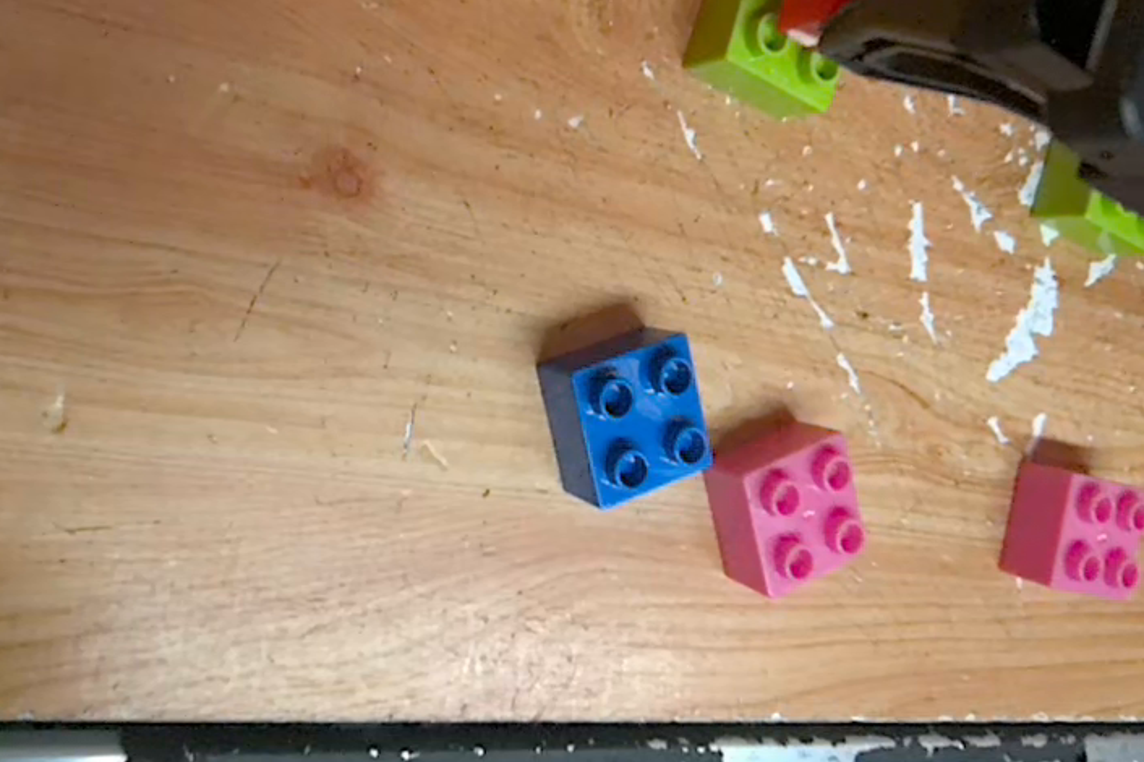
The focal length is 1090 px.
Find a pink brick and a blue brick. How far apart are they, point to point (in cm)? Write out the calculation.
Pink brick: at (785, 475), depth ~ 26.6 cm
Blue brick: at (623, 394), depth ~ 24.9 cm
Offset across the image ~ 4.6 cm
Depth offset = 26.6 - 24.9 = 1.7 cm
Total distance = sqrt(offset across the image**2 + depth offset**2) = sqrt(4.6**2 + 1.7**2) = 4.9 cm
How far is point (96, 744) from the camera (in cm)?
23.3
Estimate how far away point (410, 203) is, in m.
0.246
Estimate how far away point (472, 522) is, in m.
0.259
